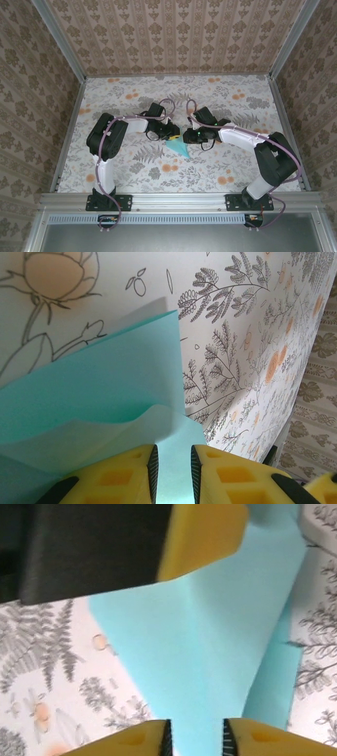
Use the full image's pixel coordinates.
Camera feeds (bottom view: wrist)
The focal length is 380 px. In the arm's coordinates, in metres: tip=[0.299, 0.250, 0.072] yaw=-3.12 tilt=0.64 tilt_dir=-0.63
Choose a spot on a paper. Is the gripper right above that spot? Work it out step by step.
Paper: pixel (215, 640)
Spot straight below the gripper: (277, 673)
Gap right in the picture ≈ -0.026 m
Gap up in the picture ≈ 0.012 m
Picture right, in the arm's axes = (cos(yaw), sin(yaw)) = (cos(-3.12), sin(-3.12)) = (-1.000, -0.022)
Picture up, in the arm's axes = (-sin(yaw), cos(yaw)) = (0.022, -1.000)
Move = gap right × picture right + gap up × picture up = -0.026 × (-1.000, -0.022) + 0.012 × (0.022, -1.000) = (0.026, -0.011) m
New position = tip + move = (0.299, 0.250) + (0.026, -0.011) = (0.325, 0.239) m
Length of the move = √(0.026² + (-0.011)²) = 0.028 m
Lined up (within 0.02 m)? 0.028 ≥ 0.02, so no
